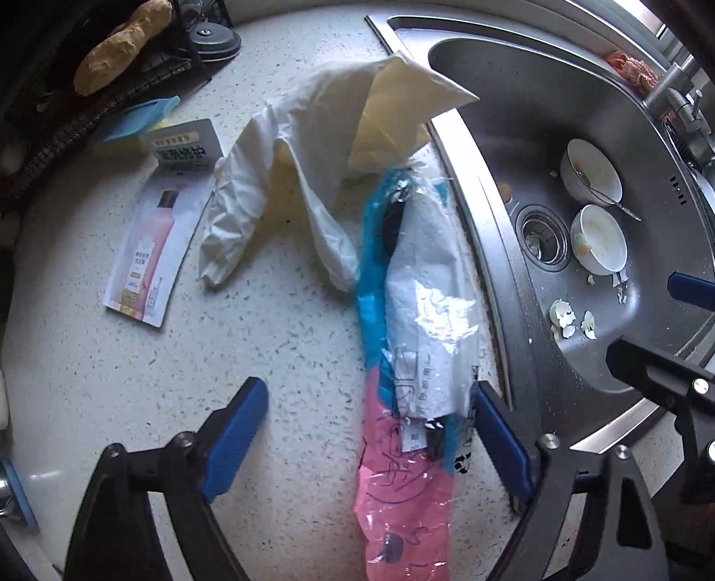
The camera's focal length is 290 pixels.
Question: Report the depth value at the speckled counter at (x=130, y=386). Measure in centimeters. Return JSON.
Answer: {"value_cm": 10.9}

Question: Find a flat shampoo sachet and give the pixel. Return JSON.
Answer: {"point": [153, 243]}

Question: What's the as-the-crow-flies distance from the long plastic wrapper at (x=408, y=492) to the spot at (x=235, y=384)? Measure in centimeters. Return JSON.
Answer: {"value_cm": 8.6}

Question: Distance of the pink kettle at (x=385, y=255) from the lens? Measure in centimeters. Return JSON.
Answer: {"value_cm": null}

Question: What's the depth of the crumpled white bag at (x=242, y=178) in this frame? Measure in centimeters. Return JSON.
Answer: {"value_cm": 10.5}

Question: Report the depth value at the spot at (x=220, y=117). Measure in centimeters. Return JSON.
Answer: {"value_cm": 14.7}

